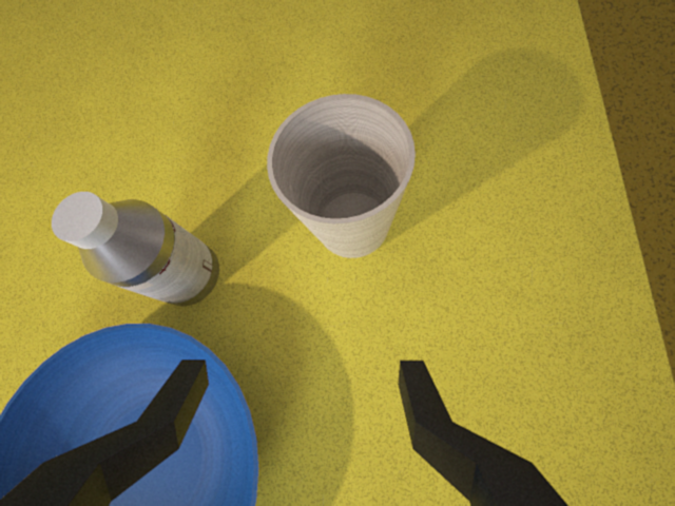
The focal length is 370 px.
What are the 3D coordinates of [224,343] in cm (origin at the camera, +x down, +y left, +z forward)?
(7.3, 9.2, 30.2)

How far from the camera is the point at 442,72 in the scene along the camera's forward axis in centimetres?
35.9

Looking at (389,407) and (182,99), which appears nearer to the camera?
(389,407)

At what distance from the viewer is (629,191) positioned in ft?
3.550

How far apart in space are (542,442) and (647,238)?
1075 millimetres

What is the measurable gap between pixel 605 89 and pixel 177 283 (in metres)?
1.452

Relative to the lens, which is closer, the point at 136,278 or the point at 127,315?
the point at 136,278

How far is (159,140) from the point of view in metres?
0.373

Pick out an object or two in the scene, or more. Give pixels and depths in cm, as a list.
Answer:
- cup (343, 170): 29.7 cm
- bowl (114, 397): 29.1 cm
- bottle (137, 248): 22.8 cm

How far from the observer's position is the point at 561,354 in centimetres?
27.1

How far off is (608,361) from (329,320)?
8.02 inches

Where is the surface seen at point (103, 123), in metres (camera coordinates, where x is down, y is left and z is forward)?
(-0.135, 0.244, 0.388)

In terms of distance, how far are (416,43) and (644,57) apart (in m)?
1.319

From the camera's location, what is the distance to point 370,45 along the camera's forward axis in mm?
379

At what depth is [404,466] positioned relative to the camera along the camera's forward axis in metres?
0.260

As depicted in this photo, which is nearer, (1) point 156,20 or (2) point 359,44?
(2) point 359,44

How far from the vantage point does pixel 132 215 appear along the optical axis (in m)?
0.229

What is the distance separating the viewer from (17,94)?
415 millimetres
